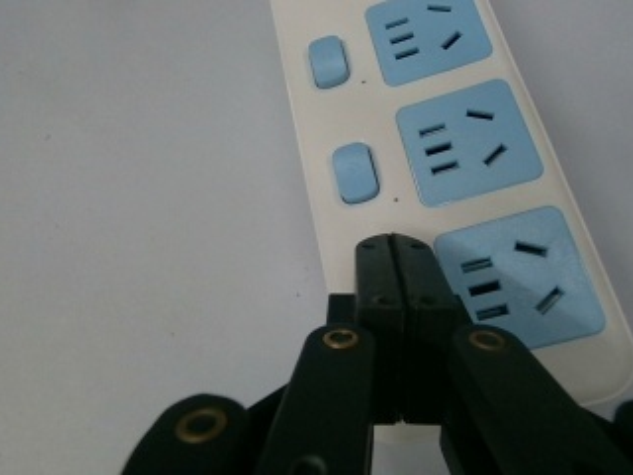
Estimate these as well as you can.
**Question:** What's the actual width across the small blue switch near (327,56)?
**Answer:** Best guess: 1 centimetre.

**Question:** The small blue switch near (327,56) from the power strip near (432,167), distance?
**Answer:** approx 5 centimetres

